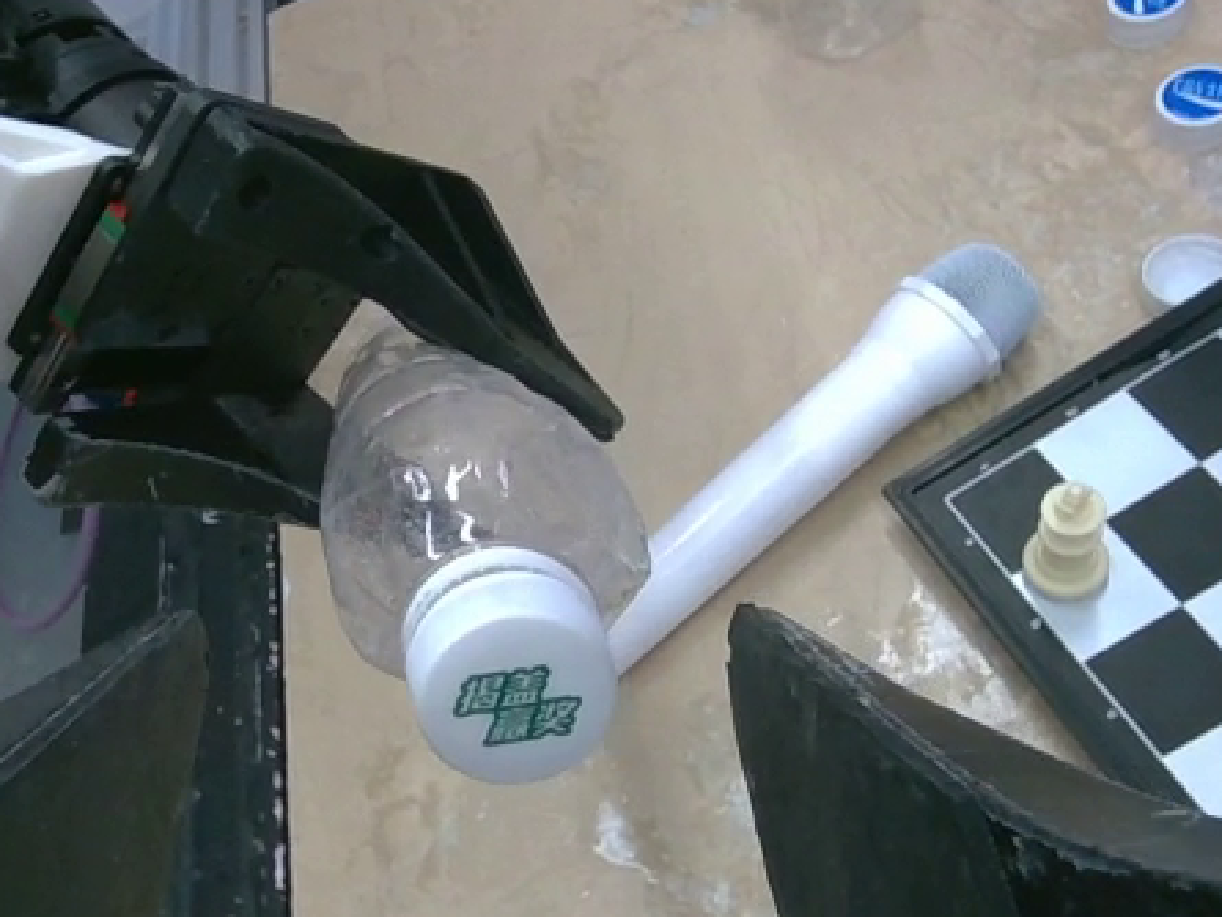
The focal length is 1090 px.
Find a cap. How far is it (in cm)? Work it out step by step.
Pixel: (501, 635)
Opposite edges: (480, 553), (536, 777)
Apparent span = √((536 − 480)² + (777 − 553)²) = 231 px
True span ≈ 3.3 cm
Depth = focal length × true span / apparent span = 1090 × 3.3 / 231 = 15.6 cm
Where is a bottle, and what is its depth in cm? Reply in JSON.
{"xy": [484, 534], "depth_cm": 17.7}
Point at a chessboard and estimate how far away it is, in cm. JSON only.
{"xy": [1184, 676], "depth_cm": 33.1}
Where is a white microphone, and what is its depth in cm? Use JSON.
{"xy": [954, 319], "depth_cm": 38.1}
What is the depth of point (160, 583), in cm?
52.9
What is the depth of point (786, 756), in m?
0.121
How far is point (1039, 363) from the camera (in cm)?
40.7
